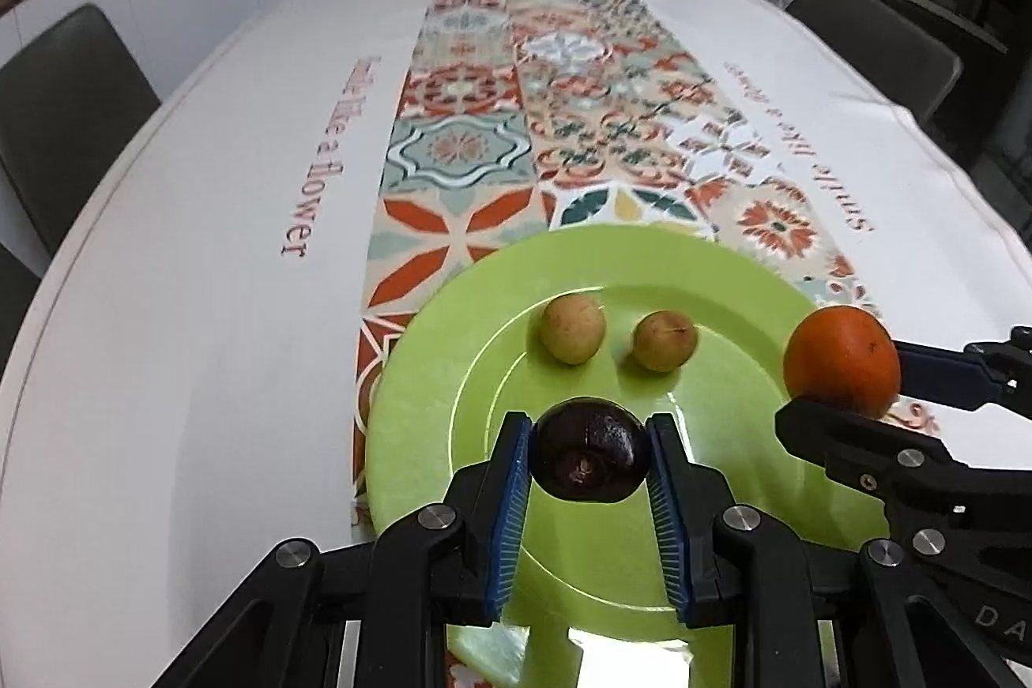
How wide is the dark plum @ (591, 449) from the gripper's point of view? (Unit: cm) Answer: 2.7 cm
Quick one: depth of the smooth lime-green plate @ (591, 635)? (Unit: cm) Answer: 13.3 cm
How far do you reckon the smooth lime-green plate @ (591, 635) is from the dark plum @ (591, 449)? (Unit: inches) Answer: 3.2 in
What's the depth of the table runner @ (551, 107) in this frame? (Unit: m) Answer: 0.354 m
